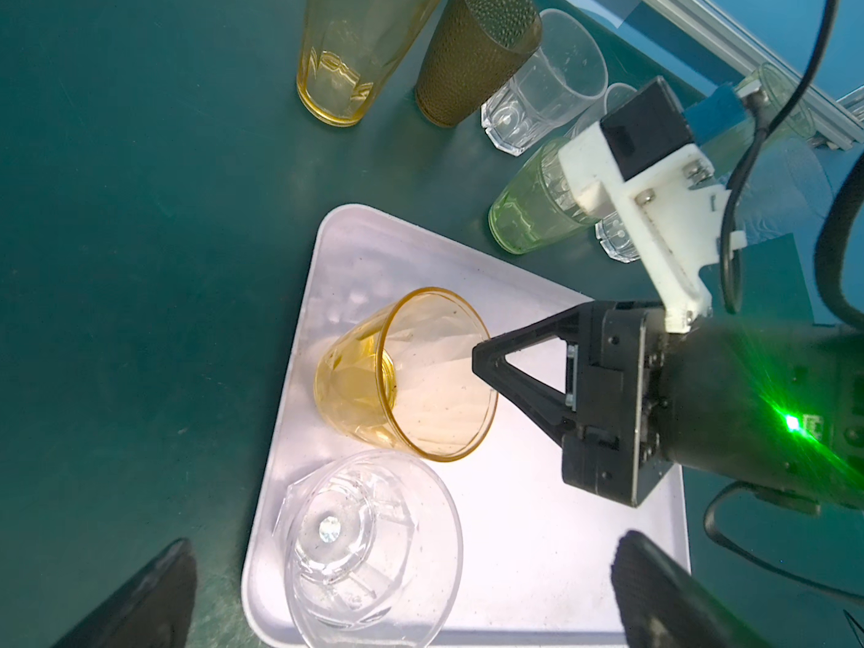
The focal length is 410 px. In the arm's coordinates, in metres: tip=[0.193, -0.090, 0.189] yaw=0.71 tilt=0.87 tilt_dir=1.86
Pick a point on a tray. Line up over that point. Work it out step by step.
Tray: at (542, 533)
Spot straight below the gripper: (272, 495)
Error right in the picture: about 0.205 m
Error up in the picture: about -0.035 m
Picture right, in the arm's axes = (cos(yaw), sin(yaw)) = (cos(0.71), sin(0.71)) = (0.758, 0.652)
Picture up, in the arm's axes = (-sin(yaw), cos(yaw)) = (-0.652, 0.758)
Move = error right * picture right + error up * picture up = 0.205 * (0.758, 0.652) + (-0.035) * (-0.652, 0.758) = (0.178, 0.107) m
Goal = tip + move = (0.193, -0.090) + (0.178, 0.107) = (0.371, 0.017) m
Distance to move = sqrt(0.178^2 + 0.107^2) = 0.208 m
Lined up already (within 0.02 m)? 0.208 >= 0.02, so no
